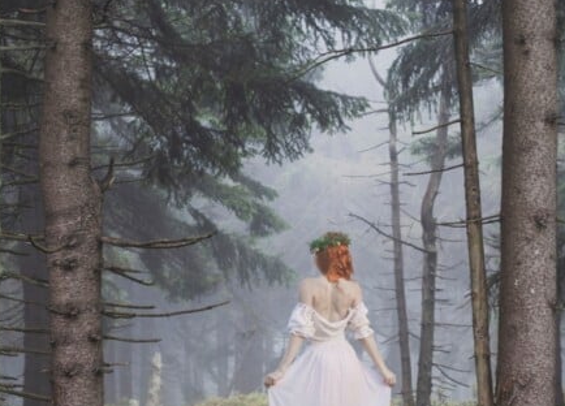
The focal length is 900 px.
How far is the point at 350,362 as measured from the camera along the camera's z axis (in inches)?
389

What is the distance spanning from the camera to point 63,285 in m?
5.43

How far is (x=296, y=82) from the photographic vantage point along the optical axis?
44.9 ft

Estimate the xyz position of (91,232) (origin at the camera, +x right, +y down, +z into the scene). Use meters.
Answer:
(-1.17, 0.18, 5.51)

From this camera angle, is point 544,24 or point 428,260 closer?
point 544,24

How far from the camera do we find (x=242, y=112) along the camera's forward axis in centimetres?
1286

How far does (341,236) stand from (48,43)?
17.6 feet

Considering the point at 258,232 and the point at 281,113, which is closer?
the point at 281,113

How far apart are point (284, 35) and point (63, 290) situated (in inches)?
362

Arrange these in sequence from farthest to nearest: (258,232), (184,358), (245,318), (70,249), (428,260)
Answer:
(184,358) > (245,318) > (258,232) > (428,260) > (70,249)

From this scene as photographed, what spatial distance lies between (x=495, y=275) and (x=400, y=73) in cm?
687

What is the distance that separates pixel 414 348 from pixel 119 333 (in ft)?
79.9

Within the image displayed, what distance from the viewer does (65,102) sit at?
5.57m

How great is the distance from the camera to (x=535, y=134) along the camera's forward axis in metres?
6.01

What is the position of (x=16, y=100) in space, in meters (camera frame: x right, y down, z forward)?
(-2.96, -1.13, 10.01)

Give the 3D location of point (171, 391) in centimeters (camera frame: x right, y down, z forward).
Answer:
(-783, 1325, 6315)

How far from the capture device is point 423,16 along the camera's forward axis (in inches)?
695

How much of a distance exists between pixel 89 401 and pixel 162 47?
26.5ft

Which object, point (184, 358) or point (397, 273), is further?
point (184, 358)

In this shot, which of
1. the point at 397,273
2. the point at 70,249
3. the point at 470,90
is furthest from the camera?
the point at 397,273

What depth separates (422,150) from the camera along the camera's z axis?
1976cm

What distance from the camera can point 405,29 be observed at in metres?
14.9

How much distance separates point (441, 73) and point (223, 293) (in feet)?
108
